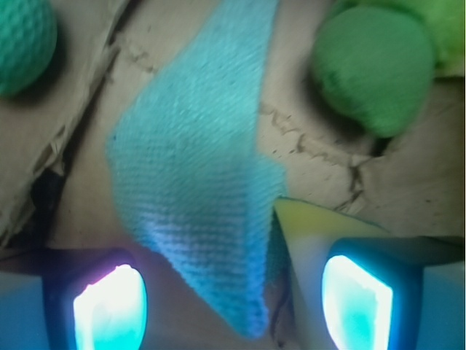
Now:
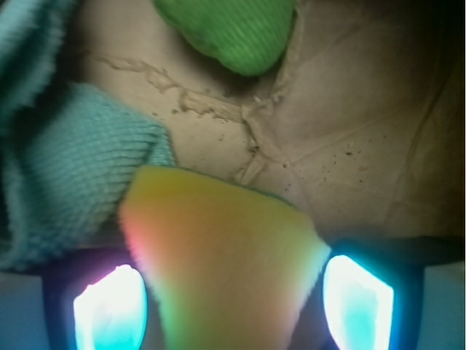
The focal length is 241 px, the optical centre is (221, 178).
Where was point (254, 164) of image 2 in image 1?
[356, 204]
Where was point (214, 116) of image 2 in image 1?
[325, 159]
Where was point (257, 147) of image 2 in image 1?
[361, 191]
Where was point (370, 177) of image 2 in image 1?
[442, 221]
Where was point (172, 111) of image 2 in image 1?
[290, 151]
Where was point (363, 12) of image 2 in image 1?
[456, 93]
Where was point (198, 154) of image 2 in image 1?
[305, 189]
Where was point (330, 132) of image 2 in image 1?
[419, 183]
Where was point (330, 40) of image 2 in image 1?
[430, 112]
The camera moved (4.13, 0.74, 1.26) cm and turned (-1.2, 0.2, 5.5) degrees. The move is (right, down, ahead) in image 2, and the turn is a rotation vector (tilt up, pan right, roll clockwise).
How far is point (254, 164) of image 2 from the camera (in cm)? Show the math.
In image 1: (356, 204)
Lens distortion: small
With the camera's turn undone = (356, 204) rotated by (1.2, -0.2, -5.5) degrees = (356, 186)
Parallax in x = 356 - 254 = 102 px
Pixels from centre = 356 - 221 = 135 px
Depth = (focal length * move right - pixels from centre * move ahead) / parallax = (241 * 4.13 - 135 * 1.26) / 102 = (995.33 - 170.1) / 102 = 825.23 / 102 = 8.1 cm
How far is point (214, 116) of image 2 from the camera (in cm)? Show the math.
In image 1: (325, 159)
Lens distortion: small
With the camera's turn undone = (325, 159) rotated by (1.2, -0.2, -5.5) degrees = (322, 144)
Parallax in x = 322 - 214 = 108 px
Pixels from centre = 322 - 221 = 101 px
Depth = (focal length * move right - pixels from centre * move ahead) / parallax = (241 * 4.13 - 101 * 1.26) / 108 = (995.33 - 127.26) / 108 = 868.07 / 108 = 8.0 cm
